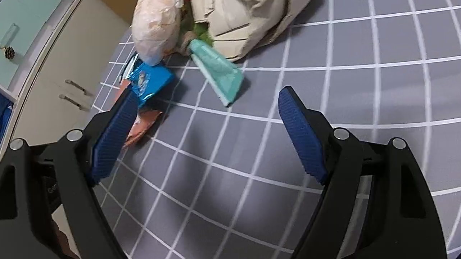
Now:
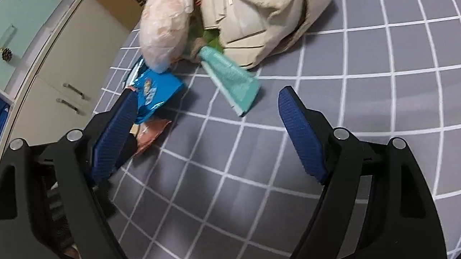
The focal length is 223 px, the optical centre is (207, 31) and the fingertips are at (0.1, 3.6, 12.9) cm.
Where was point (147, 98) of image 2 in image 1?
[140, 90]
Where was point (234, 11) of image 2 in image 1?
[222, 4]
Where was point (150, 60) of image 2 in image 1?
[143, 53]
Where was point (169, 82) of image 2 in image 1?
[161, 74]
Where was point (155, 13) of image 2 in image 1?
[146, 8]
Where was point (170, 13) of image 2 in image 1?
[160, 8]
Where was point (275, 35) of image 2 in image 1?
[259, 27]
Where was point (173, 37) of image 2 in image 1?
[164, 30]
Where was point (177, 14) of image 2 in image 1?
[168, 9]
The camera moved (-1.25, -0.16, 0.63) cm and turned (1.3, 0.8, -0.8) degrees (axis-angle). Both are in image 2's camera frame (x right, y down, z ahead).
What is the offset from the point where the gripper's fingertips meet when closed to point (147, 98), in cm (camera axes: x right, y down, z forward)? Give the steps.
Same point in image 1: (140, 90)
Lens distortion: small
Without the rotation = (140, 90) rotated by (-1.3, -0.8, 0.8) degrees = (135, 95)
Disparity in x = 135 - 147 = -12 px
Pixels from centre = 135 - 207 = -72 px
Depth = (focal length * move right - pixels from centre * move ahead) / disparity = (223 * (-1.25) - (-72) * 0.63) / (-12) = (-278.75 - (-45.36)) / (-12) = -233.39 / (-12) = 19.4 cm
Right of the camera ~ -5.6 cm
Down from the camera ~ 6.2 cm
Offset = (right, down, depth) - fingertips = (-5.6, 6.2, 19.4) - (0.1, 3.6, 12.9) = (-5.7, 2.6, 6.5) cm
Would the fingertips close on that exact spot? no
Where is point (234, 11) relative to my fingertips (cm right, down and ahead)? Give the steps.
Same point in image 1: (222, 4)
Lens distortion: small
Without the rotation = (222, 4) rotated by (-1.3, -0.8, 0.8) degrees = (219, 9)
Disparity in x = 219 - 234 = -15 px
Pixels from centre = 219 - 207 = 12 px
Depth = (focal length * move right - pixels from centre * move ahead) / disparity = (223 * (-1.25) - 12 * 0.63) / (-15) = (-278.75 - 7.56) / (-15) = -286.31 / (-15) = 19.1 cm
Right of the camera = (x - centre x) * depth / focal length = (234 - 207) * 19.1 / 223 = 2.3 cm
Down from the camera = (y - centre y) * depth / focal length = (11 - 31) * 19.1 / 223 = -1.7 cm
Offset = (right, down, depth) - fingertips = (2.3, -1.7, 19.1) - (0.1, 3.6, 12.9) = (2.2, -5.3, 6.2) cm
Would the fingertips close on that exact spot? no
